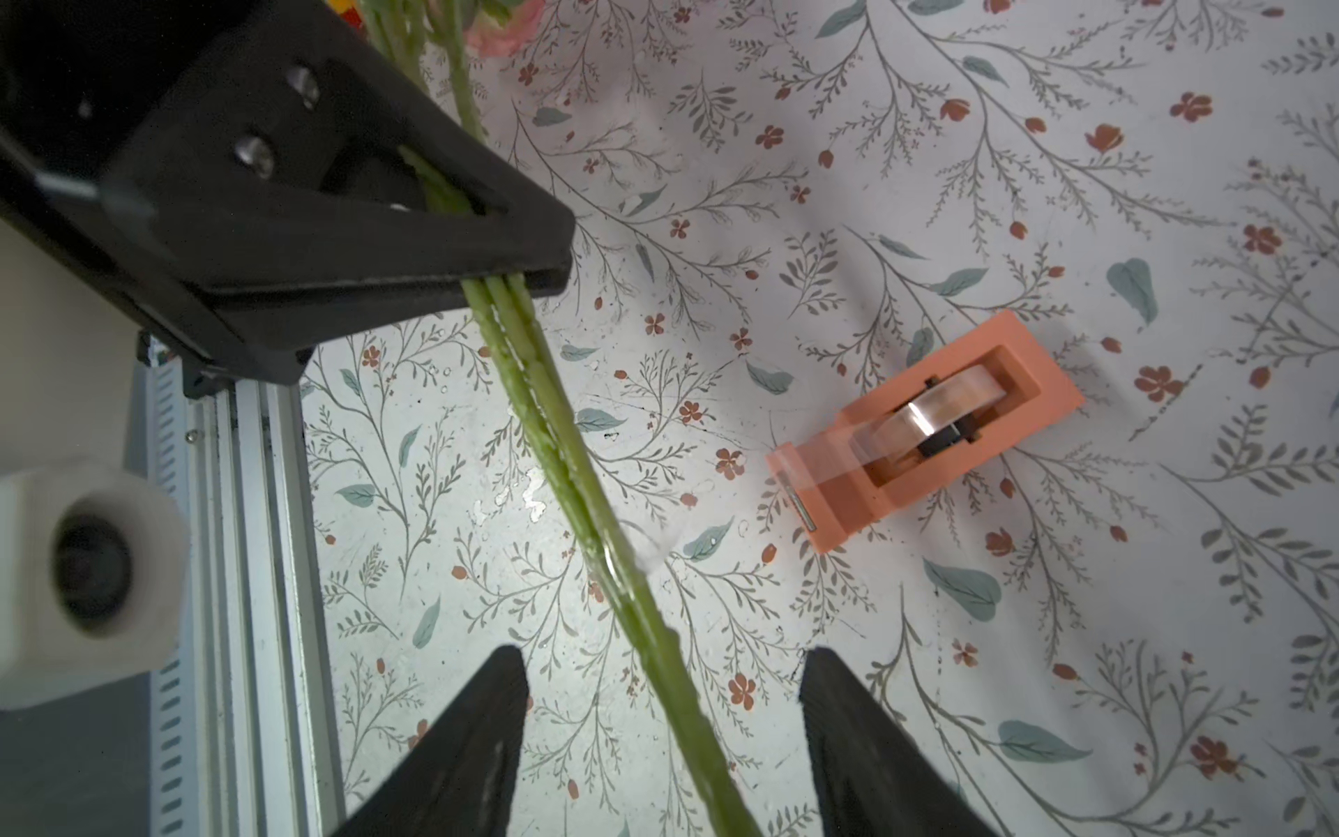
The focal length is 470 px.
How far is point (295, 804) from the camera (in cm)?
28.2
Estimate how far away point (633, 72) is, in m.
0.346
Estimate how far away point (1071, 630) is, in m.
0.204
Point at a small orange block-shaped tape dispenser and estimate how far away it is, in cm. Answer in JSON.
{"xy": [987, 390], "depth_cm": 17.2}
